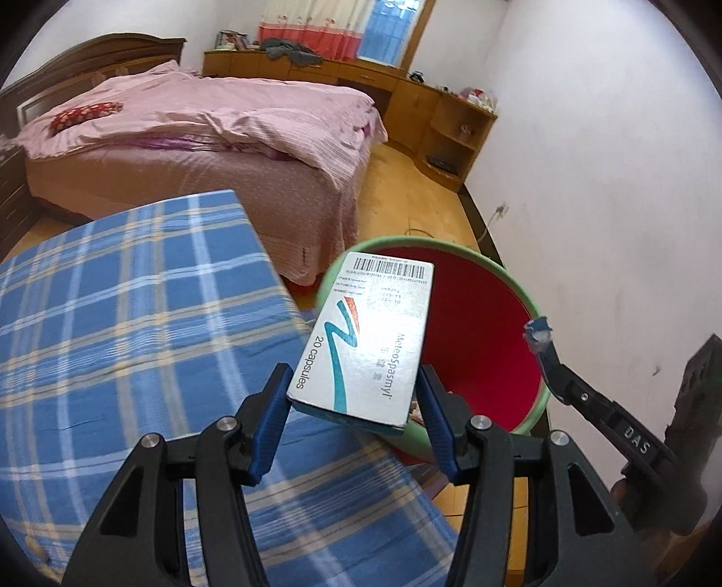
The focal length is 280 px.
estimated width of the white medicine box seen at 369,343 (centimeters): 4.8
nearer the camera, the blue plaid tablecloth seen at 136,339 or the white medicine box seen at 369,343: white medicine box
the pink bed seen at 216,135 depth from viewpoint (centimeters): 61.2
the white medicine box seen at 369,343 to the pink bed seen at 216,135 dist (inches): 31.5
